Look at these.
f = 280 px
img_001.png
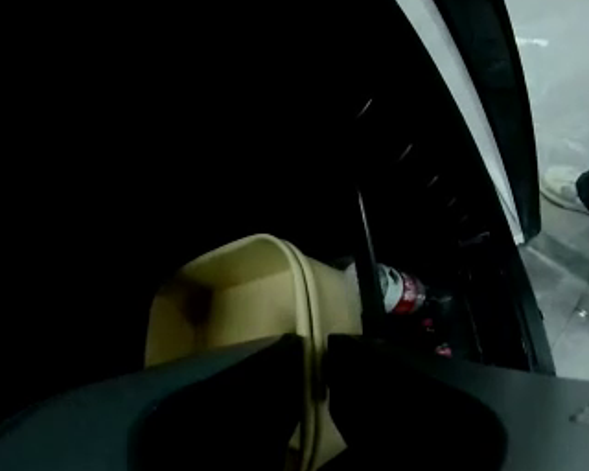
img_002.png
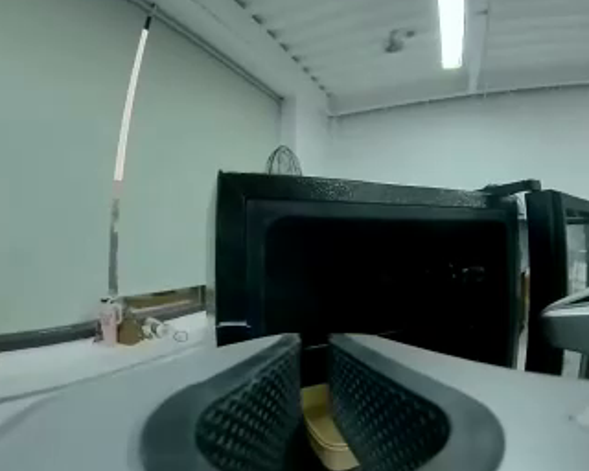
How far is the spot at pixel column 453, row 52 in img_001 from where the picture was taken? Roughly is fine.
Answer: approximately 158 millimeters
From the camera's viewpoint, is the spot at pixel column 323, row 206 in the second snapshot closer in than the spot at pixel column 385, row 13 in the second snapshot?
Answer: yes
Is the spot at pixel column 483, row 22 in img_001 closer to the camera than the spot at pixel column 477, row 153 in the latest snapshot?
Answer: yes
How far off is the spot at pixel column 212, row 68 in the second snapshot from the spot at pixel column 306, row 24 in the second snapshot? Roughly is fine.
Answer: approximately 971 millimeters
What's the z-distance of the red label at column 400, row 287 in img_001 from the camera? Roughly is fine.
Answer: approximately 330 millimeters
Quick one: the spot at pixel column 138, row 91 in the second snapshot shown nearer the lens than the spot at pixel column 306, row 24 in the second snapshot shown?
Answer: yes
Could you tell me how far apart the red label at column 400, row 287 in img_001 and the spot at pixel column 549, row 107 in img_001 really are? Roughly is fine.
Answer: approximately 771 millimeters
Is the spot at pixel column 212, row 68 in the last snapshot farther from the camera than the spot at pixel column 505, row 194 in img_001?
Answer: yes
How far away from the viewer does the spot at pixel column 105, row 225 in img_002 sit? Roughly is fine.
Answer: approximately 1458 millimeters
